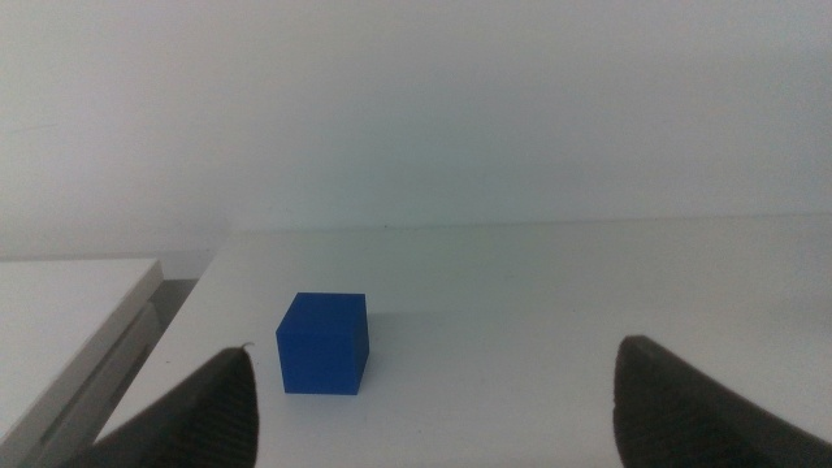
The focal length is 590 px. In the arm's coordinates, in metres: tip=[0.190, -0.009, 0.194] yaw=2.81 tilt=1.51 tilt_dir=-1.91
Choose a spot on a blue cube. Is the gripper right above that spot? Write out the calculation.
Blue cube: at (321, 333)
Going straight down, the gripper lands: below the image
Error right in the image ≈ -0.066 m
Error up in the image ≈ 0.225 m
Image right, in the arm's axes = (cos(yaw), sin(yaw)) = (cos(2.81), sin(2.81)) = (-0.946, 0.326)
Image up, in the arm's axes = (-sin(yaw), cos(yaw)) = (-0.326, -0.946)
Move = error right · image right + error up · image up = -0.066 · (-0.946, 0.326) + 0.225 · (-0.326, -0.946) = (-0.011, -0.234) m
Goal = tip + move = (0.190, -0.009) + (-0.011, -0.234) = (0.179, -0.243) m
Distance to move = √((-0.011)² + (-0.234)²) = 0.234 m
Lined up (within 0.02 m)? 0.234 ≥ 0.02, so no
